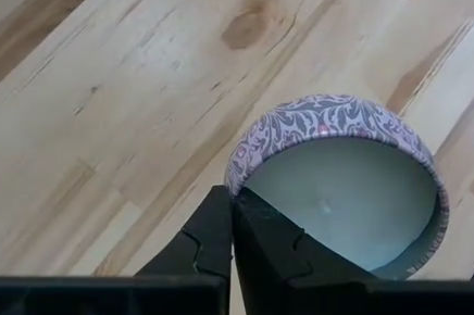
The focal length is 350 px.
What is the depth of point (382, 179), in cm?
10.7
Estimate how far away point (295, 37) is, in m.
0.199
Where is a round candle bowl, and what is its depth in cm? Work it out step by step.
Location: (332, 159)
Edges: (254, 122), (444, 227)
Apparent span = √((444 - 254)² + (227 - 122)²) = 217 px
Physical span ≈ 6.3 cm
Distance = focal length · physical span / apparent span = 350 · 6.3 / 217 = 10.2 cm
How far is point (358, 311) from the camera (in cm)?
3.6
